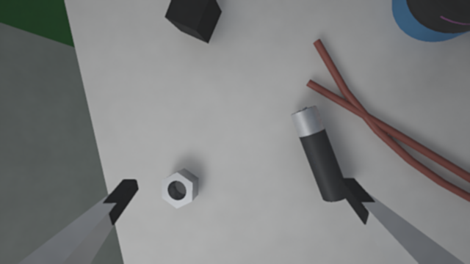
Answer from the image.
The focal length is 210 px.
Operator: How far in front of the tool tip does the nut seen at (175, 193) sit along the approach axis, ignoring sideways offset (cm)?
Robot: The forward distance from the fingertips along the gripper's pointing direction to the nut seen at (175, 193) is 5.0 cm.
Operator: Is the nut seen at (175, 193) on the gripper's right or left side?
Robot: To grasp the nut seen at (175, 193), the jaws have to slide left.
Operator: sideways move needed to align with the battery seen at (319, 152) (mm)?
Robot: Centering the tool tip on the battery seen at (319, 152) calls for a sideways translation of 54 mm to the right.
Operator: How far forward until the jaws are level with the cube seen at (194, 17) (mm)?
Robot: The forward offset of the cube seen at (194, 17) from the gripper's fingertips along the approach axis is 66 mm.
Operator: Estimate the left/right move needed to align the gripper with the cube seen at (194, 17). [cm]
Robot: The lateral offset of the cube seen at (194, 17) from the gripper fingertips is 2.9 cm to the left.
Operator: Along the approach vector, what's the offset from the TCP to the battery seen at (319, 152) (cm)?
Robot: Ignoring sideways offset, the battery seen at (319, 152) is ahead of the fingertips along the gripper's pointing direction by 3.2 cm.
